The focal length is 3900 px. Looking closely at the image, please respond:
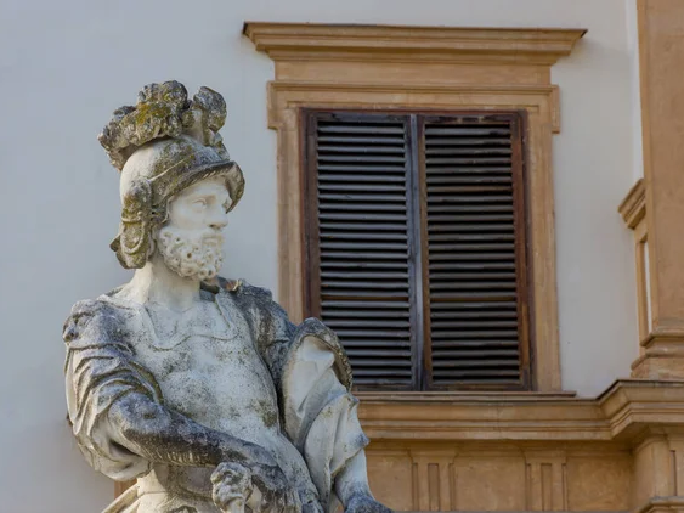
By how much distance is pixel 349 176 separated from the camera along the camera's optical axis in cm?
1980

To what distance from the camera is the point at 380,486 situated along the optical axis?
19.2 m

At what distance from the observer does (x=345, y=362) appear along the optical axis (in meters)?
9.35

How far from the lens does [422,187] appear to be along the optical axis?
19.8 m

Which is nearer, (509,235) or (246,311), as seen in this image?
(246,311)

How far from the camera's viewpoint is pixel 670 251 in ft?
63.5

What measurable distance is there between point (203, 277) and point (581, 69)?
11.0 meters

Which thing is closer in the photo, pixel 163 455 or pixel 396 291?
pixel 163 455

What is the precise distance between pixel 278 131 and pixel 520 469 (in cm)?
209

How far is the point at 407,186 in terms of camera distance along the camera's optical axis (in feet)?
65.2

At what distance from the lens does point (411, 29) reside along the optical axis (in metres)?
19.7

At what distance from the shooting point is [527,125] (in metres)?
20.0

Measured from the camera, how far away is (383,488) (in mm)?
19231

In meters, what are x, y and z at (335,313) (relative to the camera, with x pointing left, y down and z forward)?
(0.03, 0.28, 19.62)

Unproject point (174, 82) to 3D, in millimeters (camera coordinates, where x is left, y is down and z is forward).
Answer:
(401, -417, 9332)

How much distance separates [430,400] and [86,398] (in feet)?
34.1

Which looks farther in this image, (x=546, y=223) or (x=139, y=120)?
(x=546, y=223)

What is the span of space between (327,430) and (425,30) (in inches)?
418

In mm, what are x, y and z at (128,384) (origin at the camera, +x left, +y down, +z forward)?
(491, 294, 8965)

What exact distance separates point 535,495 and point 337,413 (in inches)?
409

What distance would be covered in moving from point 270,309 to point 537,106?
10674 mm
